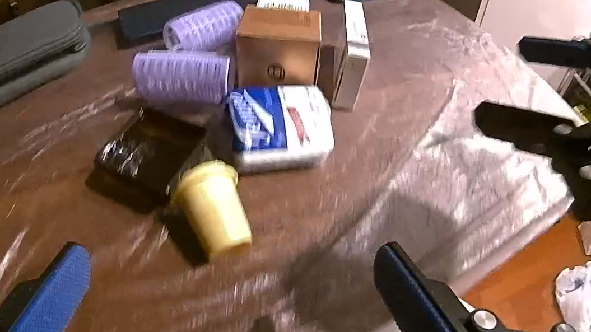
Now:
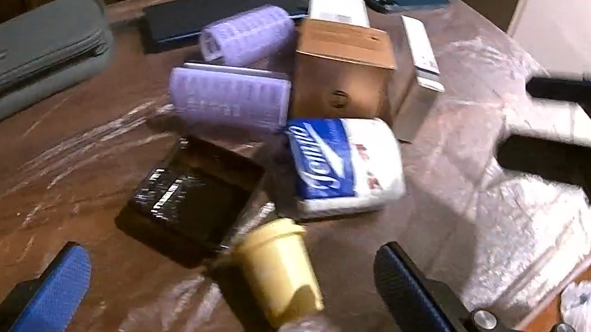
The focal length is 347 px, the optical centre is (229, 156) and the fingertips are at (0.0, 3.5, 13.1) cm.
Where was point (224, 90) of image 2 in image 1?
[176, 70]
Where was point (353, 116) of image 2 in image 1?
[289, 85]
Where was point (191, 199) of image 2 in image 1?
[147, 160]
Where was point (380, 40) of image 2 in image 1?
[313, 19]
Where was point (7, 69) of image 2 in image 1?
out of view
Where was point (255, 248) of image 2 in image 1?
[189, 187]
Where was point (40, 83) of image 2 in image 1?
[26, 77]
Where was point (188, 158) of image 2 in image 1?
[147, 129]
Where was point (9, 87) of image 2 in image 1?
out of view
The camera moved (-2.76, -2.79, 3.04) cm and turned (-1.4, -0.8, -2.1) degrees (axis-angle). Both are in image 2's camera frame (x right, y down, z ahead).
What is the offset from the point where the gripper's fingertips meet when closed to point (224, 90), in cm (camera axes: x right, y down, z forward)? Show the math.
In image 1: (176, 70)
Lens distortion: small
Corrected for the turn = (176, 70) rotated by (1.4, 0.8, 2.1) degrees = (184, 59)
Disparity in x = 184 − 224 = -40 px
Pixels from centre = 184 − 229 = -45 px
Depth = (focal length × move right − pixels from centre × move ahead) ÷ disparity = (347 × (-2.76) − (-45) × 3.04) ÷ (-40) = (-957.72 − (-136.8)) ÷ (-40) = -820.92 ÷ (-40) = 20.5 cm
Right of the camera = (x − centre x) × depth ÷ focal length = (224 − 229) × 20.5 ÷ 347 = -0.3 cm
Down from the camera = (y − centre y) × depth ÷ focal length = (90 − 156) × 20.5 ÷ 347 = -3.9 cm
Offset = (right, down, depth) − fingertips = (-0.3, -3.9, 20.5) − (0.0, 3.5, 13.1) = (-0.3, -7.4, 7.4) cm
Between the fingers? no
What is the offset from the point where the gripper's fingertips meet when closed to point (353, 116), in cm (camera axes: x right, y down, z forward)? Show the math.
In image 1: (289, 85)
Lens distortion: small
Corrected for the turn = (289, 85) rotated by (1.4, 0.8, 2.1) degrees = (297, 78)
Disparity in x = 297 − 353 = -56 px
Pixels from centre = 297 − 229 = 68 px
Depth = (focal length × move right − pixels from centre × move ahead) ÷ disparity = (347 × (-2.76) − 68 × 3.04) ÷ (-56) = (-957.72 − 206.72) ÷ (-56) = -1164.44 ÷ (-56) = 20.8 cm
Right of the camera ≈ 7.7 cm
Down from the camera ≈ -2.5 cm
Offset = (right, down, depth) − fingertips = (7.7, -2.5, 20.8) − (0.0, 3.5, 13.1) = (7.7, -6.0, 7.7) cm
Between the fingers? no
